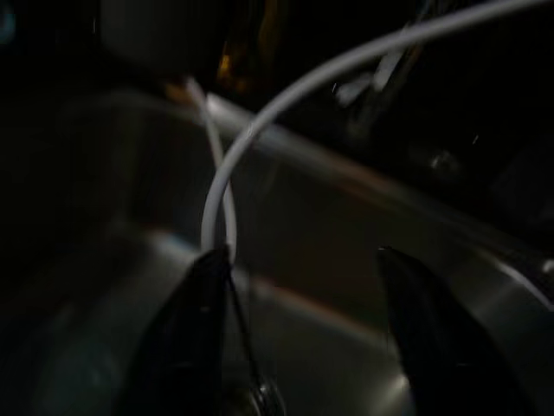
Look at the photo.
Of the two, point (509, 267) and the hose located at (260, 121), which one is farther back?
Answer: point (509, 267)
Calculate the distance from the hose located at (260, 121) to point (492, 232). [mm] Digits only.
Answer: 279
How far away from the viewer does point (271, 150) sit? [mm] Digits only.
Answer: 365
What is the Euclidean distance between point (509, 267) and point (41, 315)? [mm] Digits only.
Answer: 460
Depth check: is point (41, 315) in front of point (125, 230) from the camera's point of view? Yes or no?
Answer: yes
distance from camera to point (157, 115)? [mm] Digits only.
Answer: 365
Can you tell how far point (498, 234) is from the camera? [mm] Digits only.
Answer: 368
